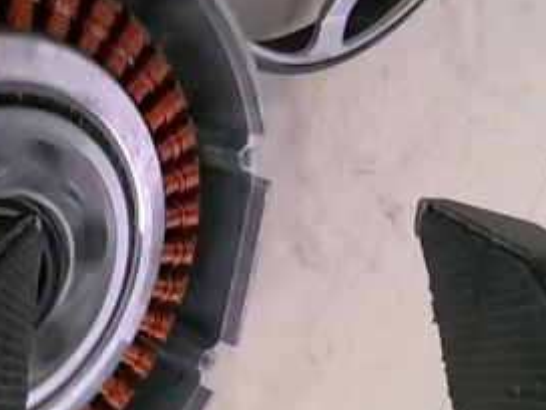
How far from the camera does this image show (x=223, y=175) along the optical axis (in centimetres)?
13.9

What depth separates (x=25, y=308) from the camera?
0.293 ft

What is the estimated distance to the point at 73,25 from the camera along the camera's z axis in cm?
10.4

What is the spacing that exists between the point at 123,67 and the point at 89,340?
42mm

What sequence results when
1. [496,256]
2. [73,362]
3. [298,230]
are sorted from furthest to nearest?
[298,230] → [73,362] → [496,256]

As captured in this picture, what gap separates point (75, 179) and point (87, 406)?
0.04 metres

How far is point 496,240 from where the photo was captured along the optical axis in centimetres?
8.5

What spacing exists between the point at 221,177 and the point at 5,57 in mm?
51

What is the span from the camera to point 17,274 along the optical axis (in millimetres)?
85

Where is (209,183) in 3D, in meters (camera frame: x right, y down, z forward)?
(-0.011, -0.004, 0.140)

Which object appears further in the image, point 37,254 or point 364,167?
point 364,167

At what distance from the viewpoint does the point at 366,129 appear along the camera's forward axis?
0.675ft

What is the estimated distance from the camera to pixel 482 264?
0.09 meters

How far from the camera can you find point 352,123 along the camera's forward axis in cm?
20.0

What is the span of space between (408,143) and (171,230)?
0.362ft

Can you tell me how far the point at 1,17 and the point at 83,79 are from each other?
1.5 cm

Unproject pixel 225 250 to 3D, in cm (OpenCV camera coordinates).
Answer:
(-0.9, 0.8, 14.3)

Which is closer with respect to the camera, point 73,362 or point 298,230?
point 73,362

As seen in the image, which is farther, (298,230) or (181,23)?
(298,230)

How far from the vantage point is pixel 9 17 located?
9.7cm

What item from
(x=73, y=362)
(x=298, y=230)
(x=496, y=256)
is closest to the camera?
(x=496, y=256)

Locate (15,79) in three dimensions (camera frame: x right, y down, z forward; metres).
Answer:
(-0.034, -0.016, 0.099)

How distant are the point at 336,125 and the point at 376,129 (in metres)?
0.02
